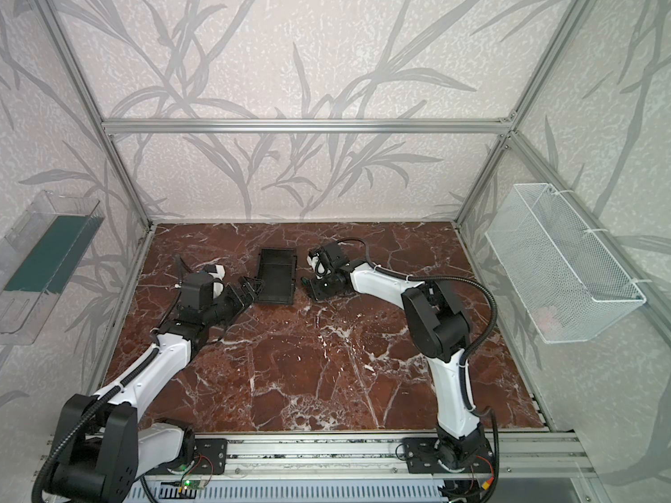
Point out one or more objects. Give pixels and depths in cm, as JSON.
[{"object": "black rectangular plastic bin", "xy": [261, 289], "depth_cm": 80.4}]
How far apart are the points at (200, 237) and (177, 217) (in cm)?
15.7
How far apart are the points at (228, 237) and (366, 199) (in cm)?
52.6
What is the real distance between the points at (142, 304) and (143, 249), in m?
0.254
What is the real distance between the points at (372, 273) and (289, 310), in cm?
37.0
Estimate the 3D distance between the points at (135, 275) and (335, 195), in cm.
74.9
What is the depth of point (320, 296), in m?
0.928
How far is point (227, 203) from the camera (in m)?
1.218
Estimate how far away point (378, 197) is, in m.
1.209
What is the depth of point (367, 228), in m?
1.226
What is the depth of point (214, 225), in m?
1.227
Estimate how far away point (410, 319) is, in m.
0.589
